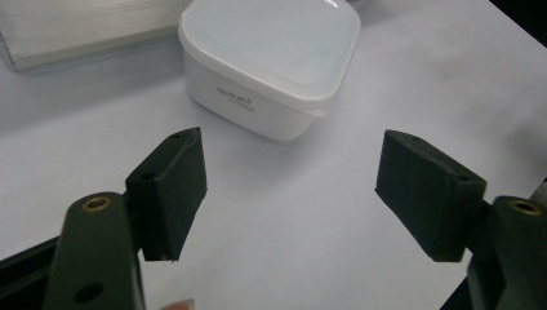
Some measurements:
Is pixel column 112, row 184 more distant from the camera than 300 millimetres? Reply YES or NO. NO
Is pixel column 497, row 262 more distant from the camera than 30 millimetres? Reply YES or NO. YES
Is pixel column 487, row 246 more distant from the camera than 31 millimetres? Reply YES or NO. YES
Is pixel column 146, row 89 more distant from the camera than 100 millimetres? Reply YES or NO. YES
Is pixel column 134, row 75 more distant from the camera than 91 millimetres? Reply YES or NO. YES
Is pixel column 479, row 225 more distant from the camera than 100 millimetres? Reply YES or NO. NO
